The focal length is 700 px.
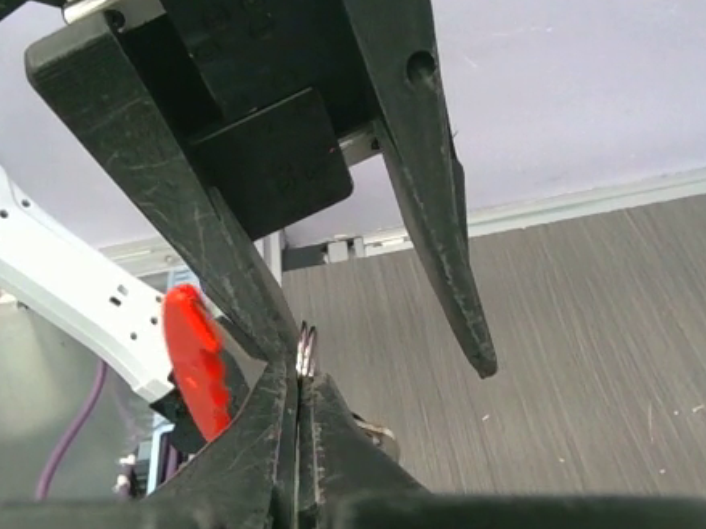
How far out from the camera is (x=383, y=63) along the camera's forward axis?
0.167 metres

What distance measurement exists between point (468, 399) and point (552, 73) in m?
0.347

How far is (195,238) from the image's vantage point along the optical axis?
174 millimetres

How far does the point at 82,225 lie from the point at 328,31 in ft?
2.237

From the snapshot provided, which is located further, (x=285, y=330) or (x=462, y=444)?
(x=462, y=444)

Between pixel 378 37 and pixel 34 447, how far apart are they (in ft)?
1.981

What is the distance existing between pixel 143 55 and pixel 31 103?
587 millimetres

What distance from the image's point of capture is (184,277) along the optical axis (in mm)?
769

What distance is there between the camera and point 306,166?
8.27 inches

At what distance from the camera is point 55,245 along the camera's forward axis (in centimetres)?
45.8

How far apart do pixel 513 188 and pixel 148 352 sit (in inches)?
19.83

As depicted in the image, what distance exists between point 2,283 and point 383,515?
18.88 inches

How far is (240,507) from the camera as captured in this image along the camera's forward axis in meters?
0.075

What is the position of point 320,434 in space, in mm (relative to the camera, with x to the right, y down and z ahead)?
(-5, 25, 102)

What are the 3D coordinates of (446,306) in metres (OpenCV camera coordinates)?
(0.024, 0.011, 0.187)

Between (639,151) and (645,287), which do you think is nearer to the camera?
(645,287)

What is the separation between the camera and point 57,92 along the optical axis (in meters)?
0.152

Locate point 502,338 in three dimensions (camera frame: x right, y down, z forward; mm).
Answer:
(136, 68, 643)

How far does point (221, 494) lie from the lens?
80 millimetres

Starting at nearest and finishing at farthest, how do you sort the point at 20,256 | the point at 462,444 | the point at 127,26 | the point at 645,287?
1. the point at 127,26
2. the point at 20,256
3. the point at 462,444
4. the point at 645,287

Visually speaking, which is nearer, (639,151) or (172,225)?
(172,225)

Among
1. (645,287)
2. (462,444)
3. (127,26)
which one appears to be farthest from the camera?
(645,287)

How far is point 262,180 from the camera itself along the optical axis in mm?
208
